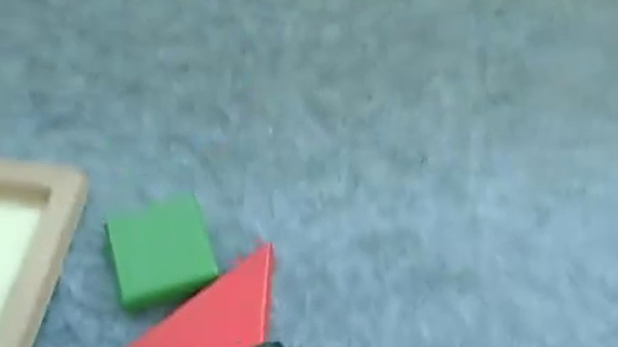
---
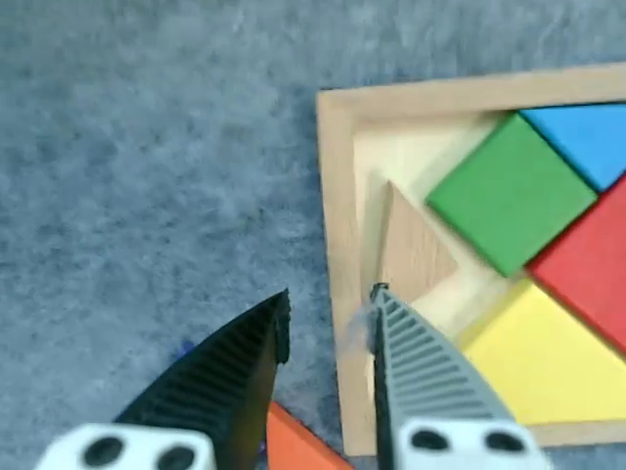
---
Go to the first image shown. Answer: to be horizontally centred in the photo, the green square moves right.
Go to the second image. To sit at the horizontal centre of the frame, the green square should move left.
